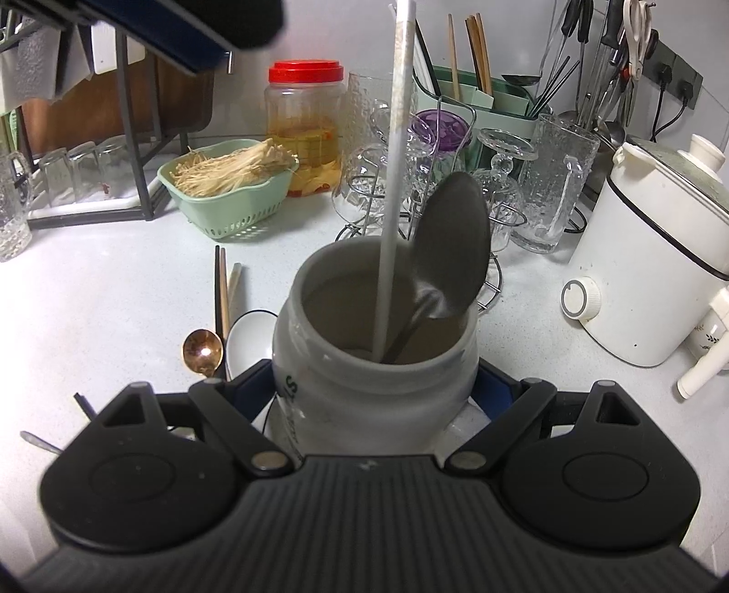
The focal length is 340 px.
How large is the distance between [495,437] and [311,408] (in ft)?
0.183

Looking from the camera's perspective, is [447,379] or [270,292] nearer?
[447,379]

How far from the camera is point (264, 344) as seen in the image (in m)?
0.209

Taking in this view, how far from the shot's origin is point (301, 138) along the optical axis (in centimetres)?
37.2

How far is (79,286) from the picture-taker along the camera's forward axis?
0.849 ft

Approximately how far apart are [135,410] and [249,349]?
0.139m

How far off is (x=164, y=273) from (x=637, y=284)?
0.440 m

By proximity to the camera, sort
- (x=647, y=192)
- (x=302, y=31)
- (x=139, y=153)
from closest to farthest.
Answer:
(x=647, y=192) < (x=139, y=153) < (x=302, y=31)

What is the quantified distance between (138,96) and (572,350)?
583 millimetres

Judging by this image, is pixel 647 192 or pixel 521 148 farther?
pixel 521 148

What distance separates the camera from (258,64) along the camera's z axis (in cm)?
39.0

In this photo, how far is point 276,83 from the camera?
339 mm

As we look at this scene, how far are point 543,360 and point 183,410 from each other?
275 millimetres

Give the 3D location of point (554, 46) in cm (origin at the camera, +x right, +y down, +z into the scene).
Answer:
(28.7, -36.5, 36.6)

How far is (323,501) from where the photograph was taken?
0.047m

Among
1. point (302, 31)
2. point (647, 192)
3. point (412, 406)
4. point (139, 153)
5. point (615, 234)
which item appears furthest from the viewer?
point (302, 31)

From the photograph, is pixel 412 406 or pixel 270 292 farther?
pixel 270 292

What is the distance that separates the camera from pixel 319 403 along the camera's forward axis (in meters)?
0.095

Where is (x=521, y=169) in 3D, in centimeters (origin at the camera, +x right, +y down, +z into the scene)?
(16.6, -12.2, 32.4)

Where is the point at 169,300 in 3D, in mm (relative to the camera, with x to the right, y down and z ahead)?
(-181, 17, 266)

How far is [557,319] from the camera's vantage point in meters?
0.300

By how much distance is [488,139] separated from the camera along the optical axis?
275 millimetres

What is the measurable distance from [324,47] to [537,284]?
41.3 cm
